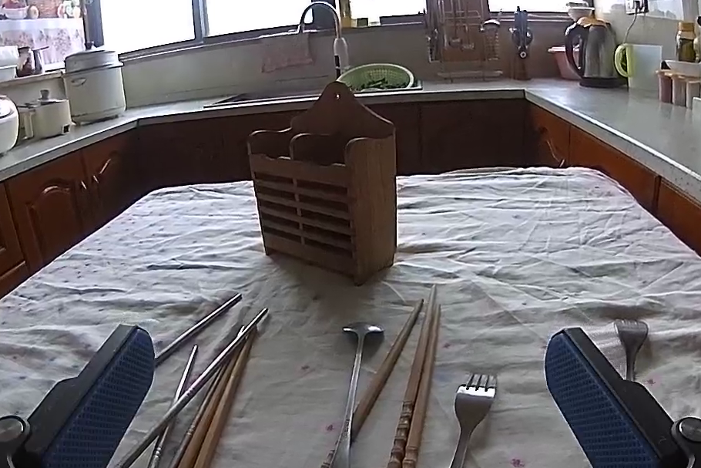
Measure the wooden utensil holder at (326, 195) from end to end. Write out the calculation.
True size ≈ 18.5 cm
Edges: (321, 93), (321, 267)
Size in the image = 267 - 93 = 174 px
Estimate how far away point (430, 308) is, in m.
0.39
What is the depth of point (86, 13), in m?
2.27
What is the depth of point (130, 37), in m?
2.37
